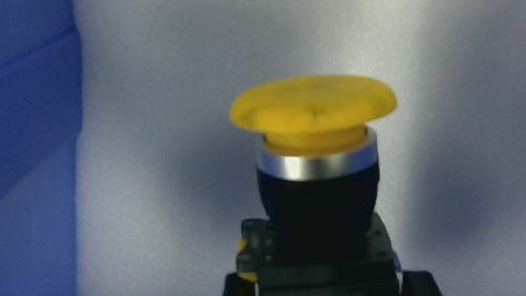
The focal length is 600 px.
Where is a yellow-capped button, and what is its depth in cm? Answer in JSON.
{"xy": [314, 116], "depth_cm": 14.2}
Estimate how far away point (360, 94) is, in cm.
15.0
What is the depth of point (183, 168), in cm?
19.6
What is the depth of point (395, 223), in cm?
19.9
